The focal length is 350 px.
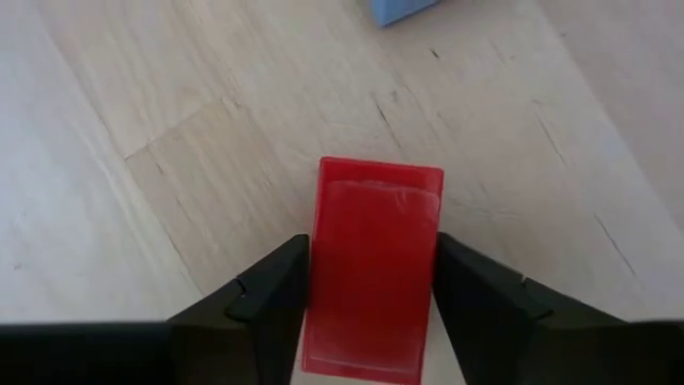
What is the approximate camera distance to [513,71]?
0.331ft

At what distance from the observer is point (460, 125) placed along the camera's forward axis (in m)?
0.103

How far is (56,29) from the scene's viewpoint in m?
0.113

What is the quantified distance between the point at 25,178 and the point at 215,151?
0.067m

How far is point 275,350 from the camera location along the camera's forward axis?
0.070 meters

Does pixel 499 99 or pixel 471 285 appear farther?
pixel 499 99

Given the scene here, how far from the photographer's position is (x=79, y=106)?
11.3 cm

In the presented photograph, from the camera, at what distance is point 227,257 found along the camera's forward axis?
11.0 centimetres

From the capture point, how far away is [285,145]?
0.108 metres

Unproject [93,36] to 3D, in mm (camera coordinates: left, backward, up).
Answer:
(80, -112, 50)

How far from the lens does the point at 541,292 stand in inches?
2.65

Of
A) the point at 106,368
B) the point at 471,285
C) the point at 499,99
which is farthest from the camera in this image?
the point at 499,99

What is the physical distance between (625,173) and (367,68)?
3.18 inches

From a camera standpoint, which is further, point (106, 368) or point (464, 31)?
point (464, 31)

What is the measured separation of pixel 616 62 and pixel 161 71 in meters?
0.136

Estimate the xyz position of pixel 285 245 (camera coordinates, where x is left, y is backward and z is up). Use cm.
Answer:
(1.5, -9.5, -1.5)

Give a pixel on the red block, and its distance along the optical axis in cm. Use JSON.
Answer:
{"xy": [372, 266], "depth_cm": 9.0}

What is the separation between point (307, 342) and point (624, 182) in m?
0.100
